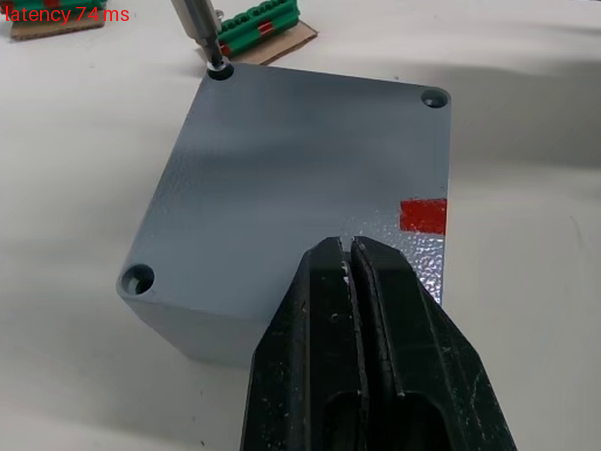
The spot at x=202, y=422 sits 5 in from the camera.
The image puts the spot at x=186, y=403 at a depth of 5 in.
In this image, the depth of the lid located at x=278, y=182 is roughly 4 in.
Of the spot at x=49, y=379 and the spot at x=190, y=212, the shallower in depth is the spot at x=190, y=212.
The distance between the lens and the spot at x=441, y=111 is 5 in.
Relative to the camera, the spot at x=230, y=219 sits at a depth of 4 in.
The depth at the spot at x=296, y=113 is 5 in.
